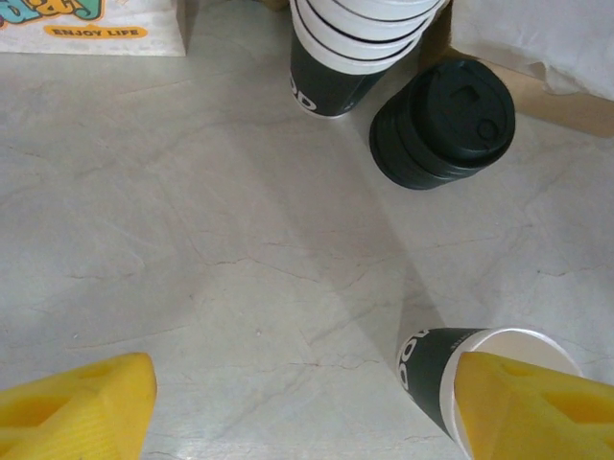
1. Along the viewing direction, how far away is the spot at pixel column 177, row 201 in cm? Round it.
31 centimeters
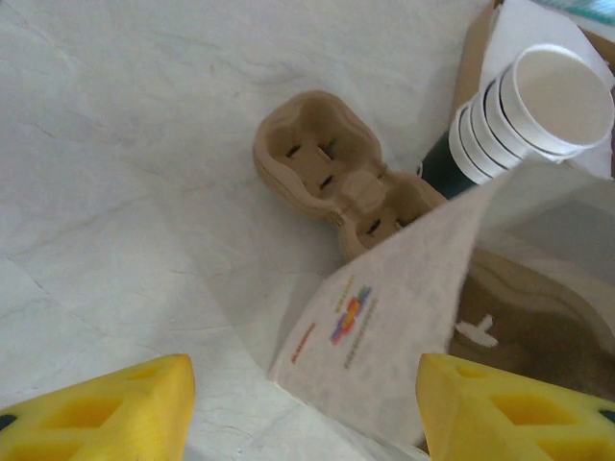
2. Along the viewing direction, how far away is the spot at pixel column 119, row 279 in cm? Round it.
34 centimeters
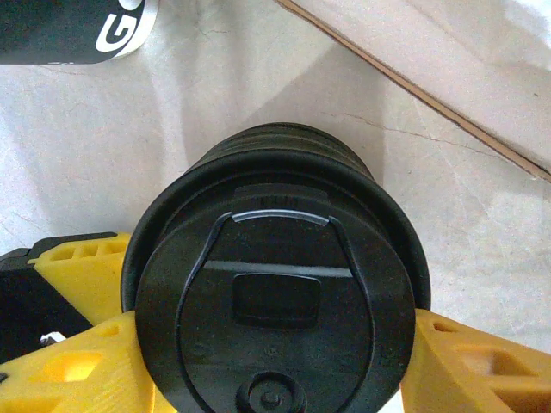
3. Along the viewing direction, how far away is the spot at pixel column 135, row 105 in cm? Round it.
17 centimeters
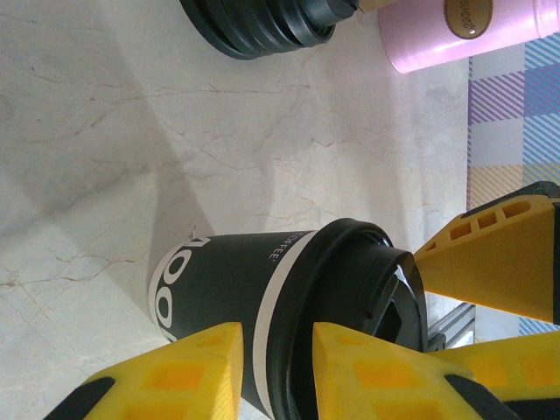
4. Along the viewing direction, how far away is the spot at pixel column 29, row 109 in cm? Round it.
14 centimeters
